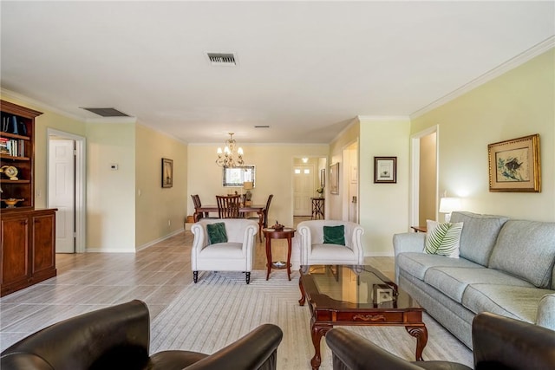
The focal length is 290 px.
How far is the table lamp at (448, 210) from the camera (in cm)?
362.9
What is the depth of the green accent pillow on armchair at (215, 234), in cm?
406.6
